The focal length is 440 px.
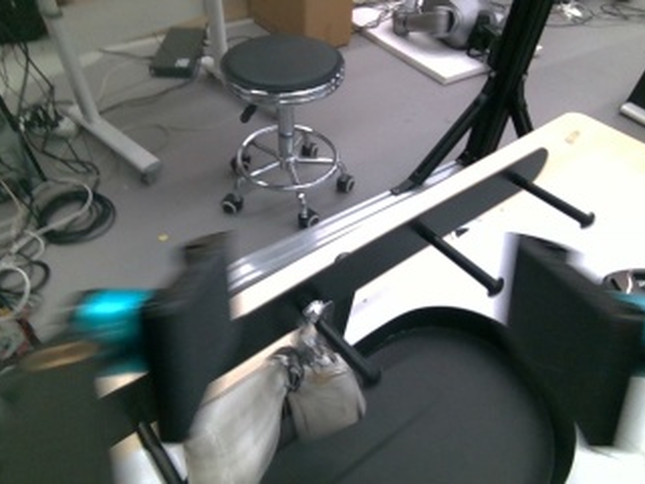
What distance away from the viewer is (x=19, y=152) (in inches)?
50.88

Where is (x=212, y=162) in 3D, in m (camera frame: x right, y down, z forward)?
(-0.381, -0.276, 1.515)

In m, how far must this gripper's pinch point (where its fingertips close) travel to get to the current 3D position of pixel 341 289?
0.065

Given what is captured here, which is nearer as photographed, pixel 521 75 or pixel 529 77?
pixel 521 75

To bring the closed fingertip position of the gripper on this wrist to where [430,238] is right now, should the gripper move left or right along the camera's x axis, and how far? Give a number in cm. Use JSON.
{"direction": "right", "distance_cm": 3.7}

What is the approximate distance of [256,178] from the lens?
1.419 metres

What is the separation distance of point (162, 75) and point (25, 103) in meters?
0.539

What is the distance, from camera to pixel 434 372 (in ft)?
1.123

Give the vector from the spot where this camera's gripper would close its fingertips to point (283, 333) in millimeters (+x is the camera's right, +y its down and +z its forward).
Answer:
(-26, 29, 55)

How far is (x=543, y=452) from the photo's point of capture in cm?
30.4

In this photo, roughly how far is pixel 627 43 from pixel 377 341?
279.8cm

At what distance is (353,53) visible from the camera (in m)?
2.142

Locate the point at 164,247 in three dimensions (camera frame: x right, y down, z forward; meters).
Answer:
(-0.451, 0.014, 1.247)

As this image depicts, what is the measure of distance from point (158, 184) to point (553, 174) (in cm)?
121.9

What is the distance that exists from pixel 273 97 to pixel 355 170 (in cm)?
53.0

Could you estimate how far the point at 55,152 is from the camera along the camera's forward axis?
1518 millimetres

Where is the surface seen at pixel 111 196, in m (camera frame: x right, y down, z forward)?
(-0.666, -0.143, 1.379)

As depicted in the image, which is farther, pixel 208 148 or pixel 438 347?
pixel 208 148

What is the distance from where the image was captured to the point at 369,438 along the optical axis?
1.006ft

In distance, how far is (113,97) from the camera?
1.786 m

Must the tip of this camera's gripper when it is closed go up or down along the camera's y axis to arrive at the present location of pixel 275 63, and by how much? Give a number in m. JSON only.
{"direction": "up", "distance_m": 0.463}

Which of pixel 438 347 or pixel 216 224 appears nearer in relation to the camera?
pixel 438 347

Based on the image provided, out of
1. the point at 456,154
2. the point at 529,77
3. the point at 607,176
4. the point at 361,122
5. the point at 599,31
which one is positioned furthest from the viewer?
the point at 599,31

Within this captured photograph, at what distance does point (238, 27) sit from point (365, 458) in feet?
8.027

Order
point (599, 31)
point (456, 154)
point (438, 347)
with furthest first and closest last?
point (599, 31), point (456, 154), point (438, 347)

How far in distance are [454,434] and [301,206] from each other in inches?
39.85

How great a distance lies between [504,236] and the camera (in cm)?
44.9
